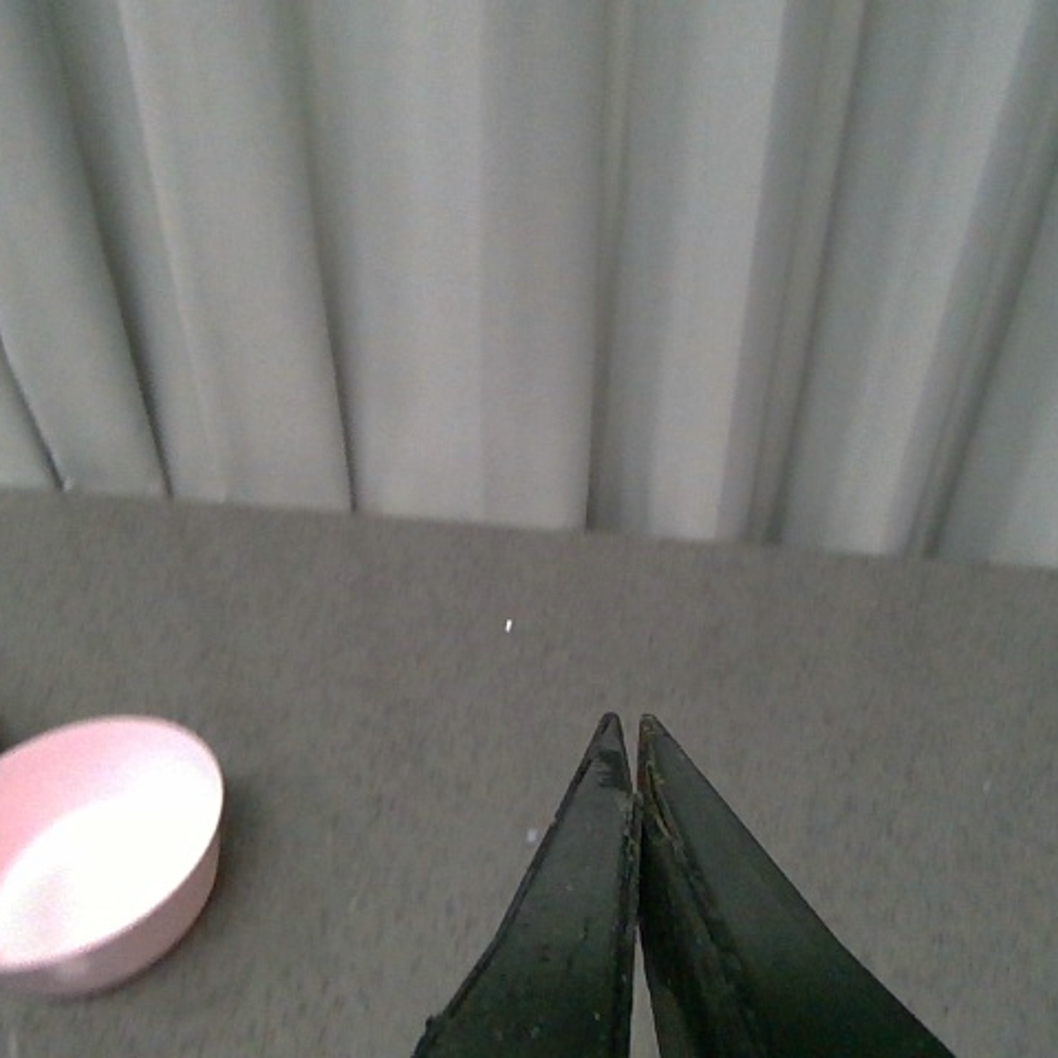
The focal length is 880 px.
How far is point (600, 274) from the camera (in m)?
0.561
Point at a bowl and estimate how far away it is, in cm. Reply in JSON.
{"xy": [60, 876], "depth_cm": 38.7}
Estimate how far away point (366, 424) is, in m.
0.620
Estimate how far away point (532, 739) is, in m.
0.467
